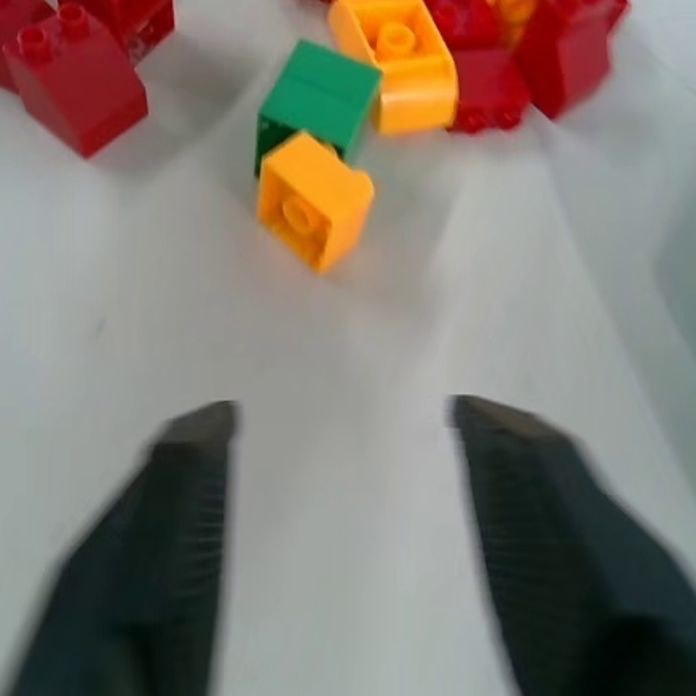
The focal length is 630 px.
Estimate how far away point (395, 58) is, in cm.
20.8
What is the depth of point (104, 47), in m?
0.188
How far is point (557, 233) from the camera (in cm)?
22.0
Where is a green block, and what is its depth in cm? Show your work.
Position in the image: (323, 94)
Edge pixels: (265, 101), (360, 135)
Size in pixels = sqrt((360 - 265)**2 + (135 - 101)**2) = 101 px
Real size ~ 3.0 cm
Distance = focal length * real size / size in pixels = 630 * 3.0 / 101 = 18.7 cm
